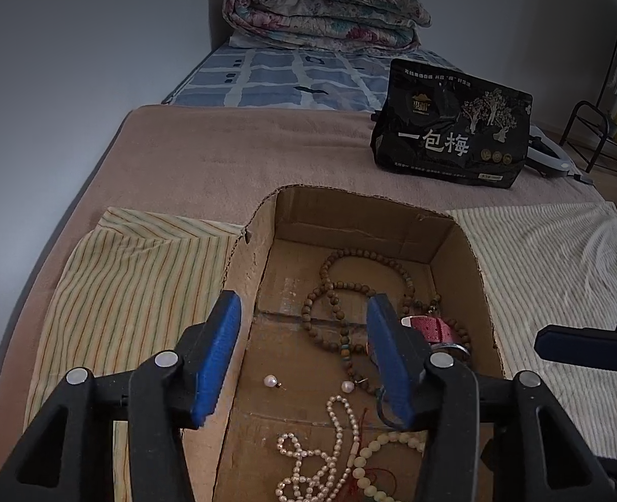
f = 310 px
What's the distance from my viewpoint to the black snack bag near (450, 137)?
37.3 cm
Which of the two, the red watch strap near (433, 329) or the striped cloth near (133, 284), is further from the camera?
the striped cloth
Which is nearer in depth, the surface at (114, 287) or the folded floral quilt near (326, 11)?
the surface at (114, 287)
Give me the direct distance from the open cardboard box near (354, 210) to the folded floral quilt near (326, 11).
94.8 cm
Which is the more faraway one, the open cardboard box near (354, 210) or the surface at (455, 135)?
the surface at (455, 135)
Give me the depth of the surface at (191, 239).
27.8 cm
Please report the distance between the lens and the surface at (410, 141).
37.3 cm
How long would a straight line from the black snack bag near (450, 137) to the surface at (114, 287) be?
42.6 cm
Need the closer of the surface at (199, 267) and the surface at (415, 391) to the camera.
the surface at (415, 391)
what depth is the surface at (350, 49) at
93.4 cm
